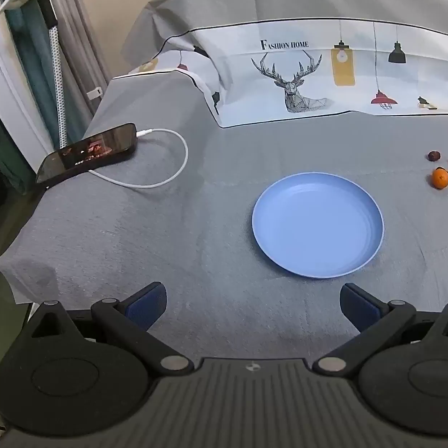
Q: Which lies at the greater depth: the phone or the empty blue plate?
A: the empty blue plate
B: the phone
A: A
Q: Width of the empty blue plate please.
A: 8.0 in
B: 3.9 in
C: 16.4 in
D: 1.9 in
A: A
